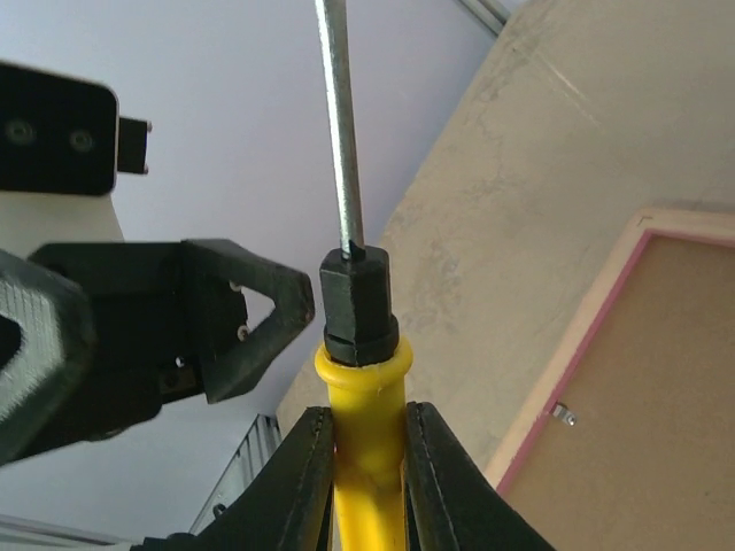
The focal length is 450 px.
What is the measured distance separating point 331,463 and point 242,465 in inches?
27.67

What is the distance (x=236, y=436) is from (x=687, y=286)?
27.28 inches

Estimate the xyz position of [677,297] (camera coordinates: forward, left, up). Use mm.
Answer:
(254, -177, -14)

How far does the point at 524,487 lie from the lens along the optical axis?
28.0 centimetres

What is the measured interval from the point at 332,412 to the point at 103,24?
641 millimetres

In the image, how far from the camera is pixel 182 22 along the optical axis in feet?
1.851

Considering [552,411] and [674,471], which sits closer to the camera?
[674,471]

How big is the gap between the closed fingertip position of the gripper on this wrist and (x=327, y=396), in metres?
0.516

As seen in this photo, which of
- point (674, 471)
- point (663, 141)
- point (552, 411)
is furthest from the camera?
point (663, 141)

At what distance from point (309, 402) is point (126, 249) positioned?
0.495 metres

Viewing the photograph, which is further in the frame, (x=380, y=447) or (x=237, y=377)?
(x=237, y=377)

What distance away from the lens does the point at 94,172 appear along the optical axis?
0.167 meters

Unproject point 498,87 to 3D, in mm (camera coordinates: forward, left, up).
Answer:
(573, -168, 238)

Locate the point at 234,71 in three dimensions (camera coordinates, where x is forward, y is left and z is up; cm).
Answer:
(59.9, 17.8, 27.0)

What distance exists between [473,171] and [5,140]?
1.517ft

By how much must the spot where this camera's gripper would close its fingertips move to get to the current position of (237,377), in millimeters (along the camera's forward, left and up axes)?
(67, 48, -4)

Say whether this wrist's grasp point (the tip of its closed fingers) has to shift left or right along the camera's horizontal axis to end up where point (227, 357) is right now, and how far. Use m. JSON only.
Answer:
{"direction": "left", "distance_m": 0.052}

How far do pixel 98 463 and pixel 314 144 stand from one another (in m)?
0.590

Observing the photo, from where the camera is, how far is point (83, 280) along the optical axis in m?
0.154

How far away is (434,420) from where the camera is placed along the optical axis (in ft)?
0.266

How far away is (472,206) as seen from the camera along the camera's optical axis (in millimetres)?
499

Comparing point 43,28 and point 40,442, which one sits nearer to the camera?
point 40,442

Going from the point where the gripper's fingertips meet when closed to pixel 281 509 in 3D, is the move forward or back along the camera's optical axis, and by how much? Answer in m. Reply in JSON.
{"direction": "back", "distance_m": 0.040}

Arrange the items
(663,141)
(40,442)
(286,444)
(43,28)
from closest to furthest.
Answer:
(286,444) → (40,442) → (663,141) → (43,28)

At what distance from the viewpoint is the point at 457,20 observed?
0.669 m

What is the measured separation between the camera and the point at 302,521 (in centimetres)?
5.7

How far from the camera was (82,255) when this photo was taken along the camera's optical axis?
15.5 centimetres
